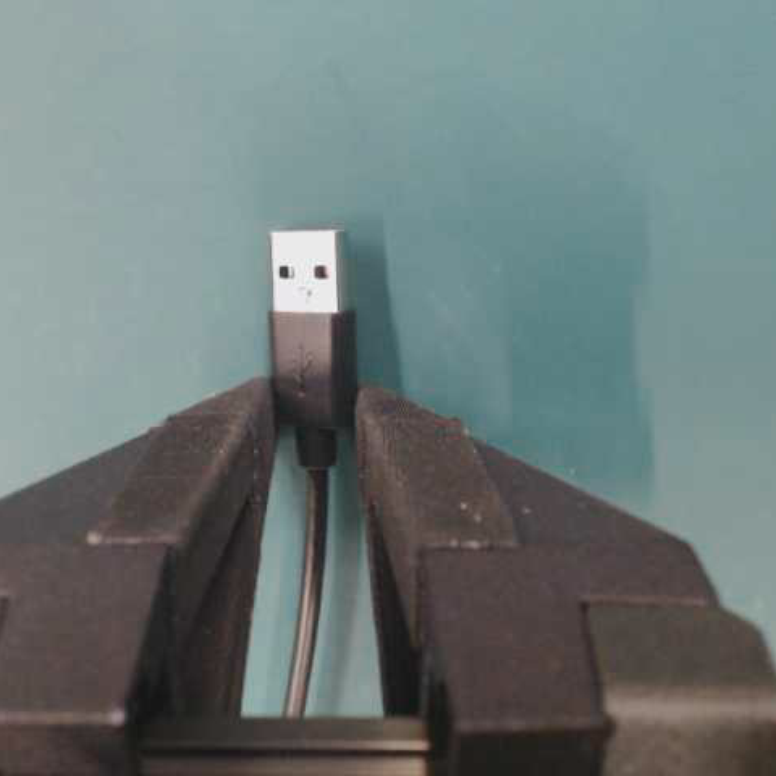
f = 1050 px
how long the USB plug in real life
Tell me briefly.
Probably 3.3 cm.
How wide is the USB plug, so I know how far to open the claw? Tell me briefly.
Probably around 1.5 cm.
Quick one: depth of the USB plug? Tell me briefly.
Maybe 17.7 cm.
